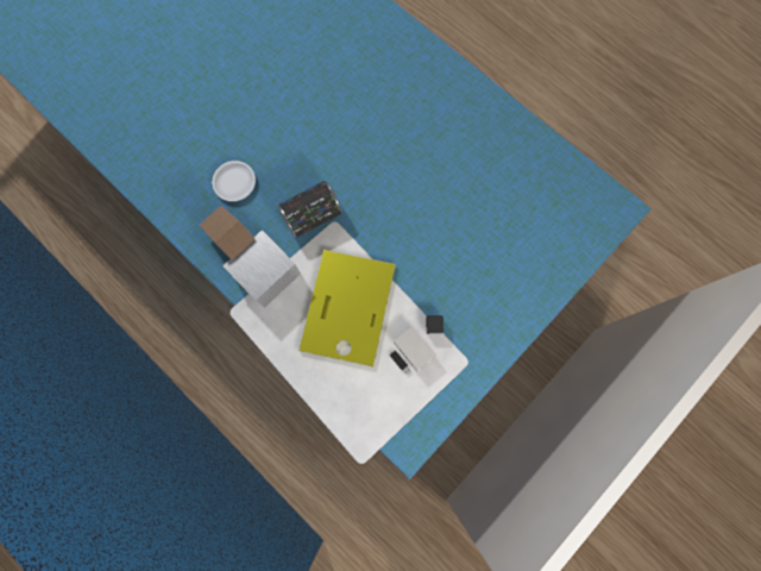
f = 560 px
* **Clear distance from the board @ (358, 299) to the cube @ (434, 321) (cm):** 7.9
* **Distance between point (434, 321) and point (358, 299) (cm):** 15.4
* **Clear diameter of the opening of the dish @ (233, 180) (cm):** 8.0
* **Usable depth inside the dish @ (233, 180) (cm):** 1.0
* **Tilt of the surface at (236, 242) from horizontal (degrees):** 47
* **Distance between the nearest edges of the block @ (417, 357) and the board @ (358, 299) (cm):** 2.8
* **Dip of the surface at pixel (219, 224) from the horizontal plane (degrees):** 43
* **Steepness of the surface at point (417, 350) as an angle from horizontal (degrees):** 0
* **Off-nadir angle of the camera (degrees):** 13
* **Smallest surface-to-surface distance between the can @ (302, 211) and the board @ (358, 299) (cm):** 4.5
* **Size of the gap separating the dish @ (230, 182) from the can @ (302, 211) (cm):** 7.7
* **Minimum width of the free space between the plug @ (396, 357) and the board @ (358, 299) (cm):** 2.4
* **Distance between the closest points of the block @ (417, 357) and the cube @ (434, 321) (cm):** 1.5
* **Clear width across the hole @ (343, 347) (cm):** 2.9
